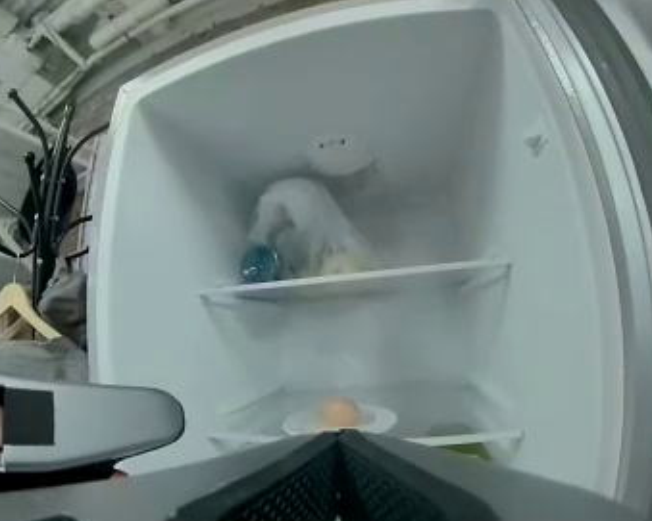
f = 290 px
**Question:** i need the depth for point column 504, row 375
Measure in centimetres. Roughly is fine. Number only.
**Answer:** 33

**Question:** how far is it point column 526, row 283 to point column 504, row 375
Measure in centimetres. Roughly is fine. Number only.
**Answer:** 15

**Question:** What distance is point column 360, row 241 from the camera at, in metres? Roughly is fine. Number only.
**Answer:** 0.54

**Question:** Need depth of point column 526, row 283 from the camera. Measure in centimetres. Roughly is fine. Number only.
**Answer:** 27

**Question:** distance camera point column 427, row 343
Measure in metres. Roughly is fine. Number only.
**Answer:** 0.57

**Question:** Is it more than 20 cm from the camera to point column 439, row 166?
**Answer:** yep

